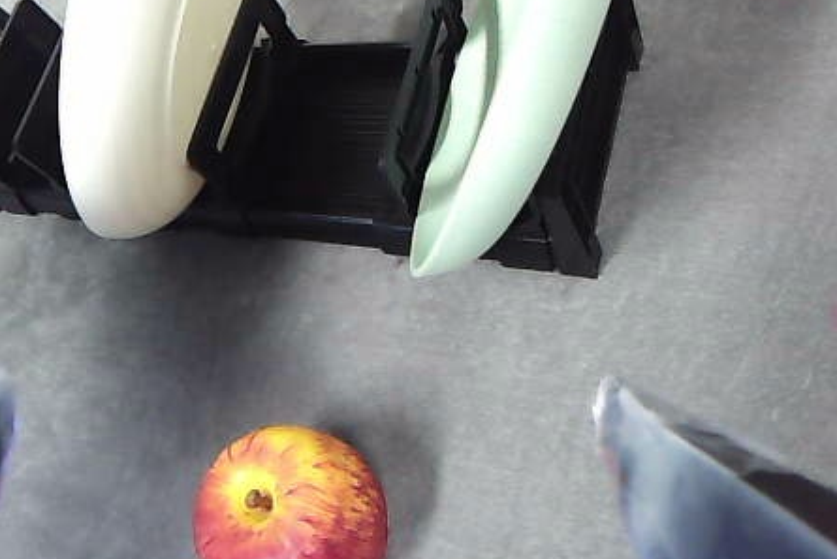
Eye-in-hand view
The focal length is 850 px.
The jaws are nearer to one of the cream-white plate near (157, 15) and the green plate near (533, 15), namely the green plate.
